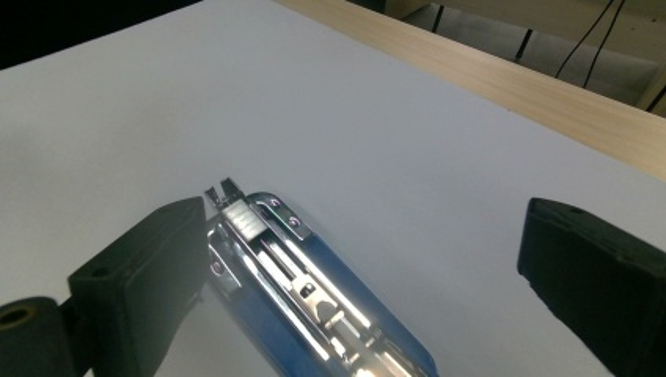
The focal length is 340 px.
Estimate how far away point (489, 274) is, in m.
0.173
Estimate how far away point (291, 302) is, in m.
0.141
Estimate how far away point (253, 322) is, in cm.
15.4
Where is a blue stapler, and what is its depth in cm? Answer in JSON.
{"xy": [322, 327], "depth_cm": 13.1}
